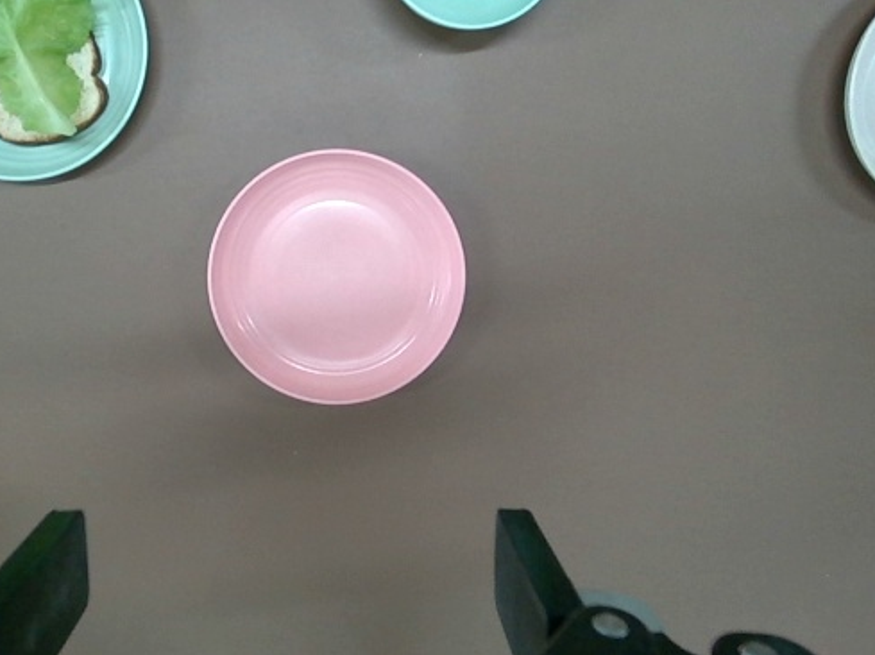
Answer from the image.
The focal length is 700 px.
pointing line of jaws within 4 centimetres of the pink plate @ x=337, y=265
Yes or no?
yes
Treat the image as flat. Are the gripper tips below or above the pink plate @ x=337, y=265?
below
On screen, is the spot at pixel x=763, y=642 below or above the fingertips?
below
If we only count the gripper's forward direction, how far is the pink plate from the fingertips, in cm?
39.5 centimetres
